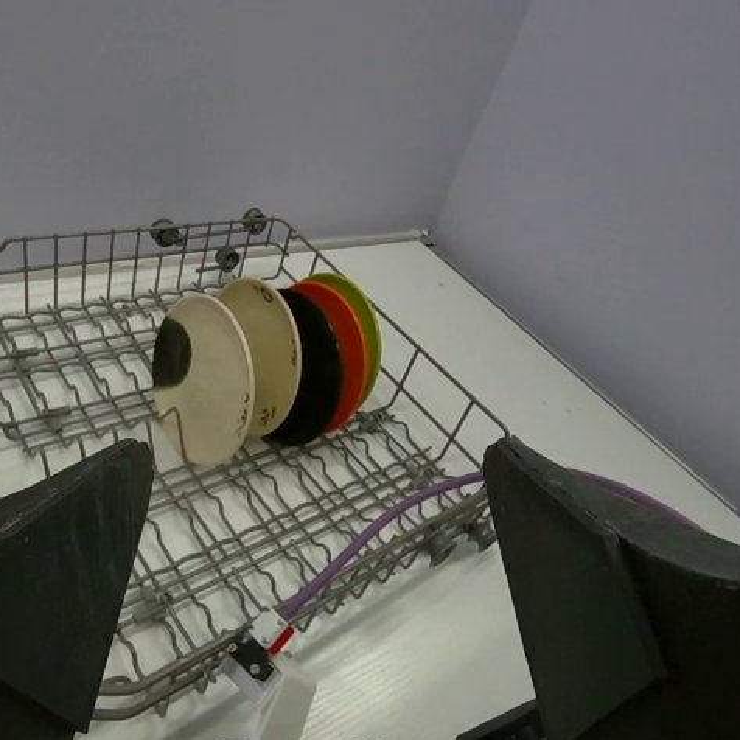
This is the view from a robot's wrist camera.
Q: Would a move to the left bring the gripper in line with the beige plate located at (255, 303)?
A: Yes
Q: how far till the fingertips are even with the beige plate located at (255, 303)
Answer in cm.
A: 33.1 centimetres from the fingertips.
